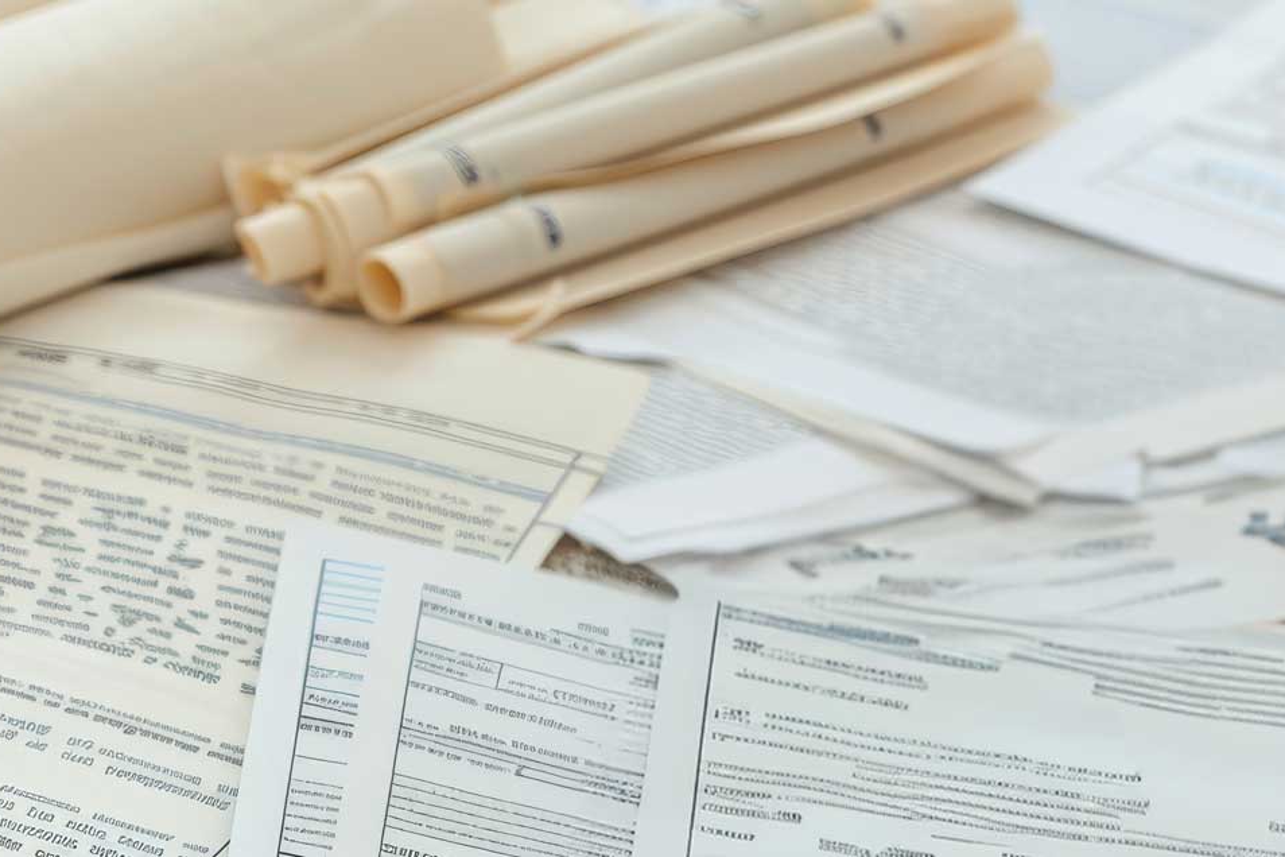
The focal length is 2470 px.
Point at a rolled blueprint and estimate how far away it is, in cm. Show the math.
Location: (670, 193)
Edges: (364, 291), (1044, 73)
Apparent size = sqrt((1044 - 364)^2 + (291 - 73)^2) = 714 px
Physical size: about 19.0 cm
Depth = focal length * physical size / apparent size = 2470 * 19.0 / 714 = 65.7 cm
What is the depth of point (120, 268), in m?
0.651
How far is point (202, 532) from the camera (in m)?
0.560
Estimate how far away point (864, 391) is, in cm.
61.2
